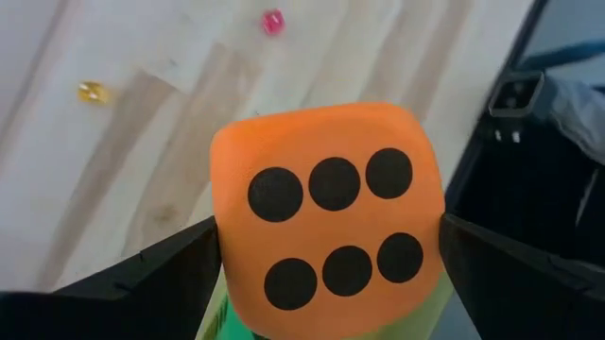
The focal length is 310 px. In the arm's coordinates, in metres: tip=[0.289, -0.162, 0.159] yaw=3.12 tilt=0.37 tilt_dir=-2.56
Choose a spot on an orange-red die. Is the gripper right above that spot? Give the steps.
Orange-red die: pixel (325, 222)
Spot straight below the gripper: (333, 226)
Error right in the picture ≈ -0.007 m
Error up in the picture ≈ 0.005 m
Picture right, in the arm's axes = (cos(yaw), sin(yaw)) = (cos(3.12), sin(3.12)) = (-1.000, 0.022)
Picture up, in the arm's axes = (-sin(yaw), cos(yaw)) = (-0.022, -1.000)
Move = error right × picture right + error up × picture up = -0.007 × (-1.000, 0.022) + 0.005 × (-0.022, -1.000) = (0.007, -0.005) m
New position = tip + move = (0.289, -0.162) + (0.007, -0.005) = (0.296, -0.167) m
Length of the move = √(0.007² + (-0.005)²) = 0.009 m
Lined up (within 0.02 m)? 0.009 < 0.02, so yes
